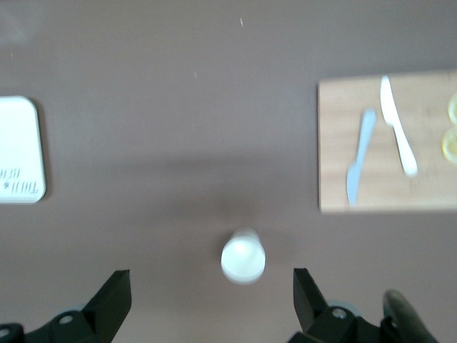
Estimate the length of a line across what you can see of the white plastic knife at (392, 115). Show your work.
Physical size ≈ 17.8 cm
Edges: (381, 82), (412, 176)
Apparent size = √((412 − 381)² + (176 − 82)²) = 99 px
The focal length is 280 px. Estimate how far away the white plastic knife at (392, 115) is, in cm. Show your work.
Distance = focal length × physical size / apparent size = 280 × 17.8 / 99 = 50.3 cm
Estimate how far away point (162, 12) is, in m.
0.517
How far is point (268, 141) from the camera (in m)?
0.528
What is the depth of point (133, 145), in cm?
55.6
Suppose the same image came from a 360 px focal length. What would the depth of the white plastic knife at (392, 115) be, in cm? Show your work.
Distance = focal length × physical size / apparent size = 360 × 17.8 / 99 = 64.7 cm
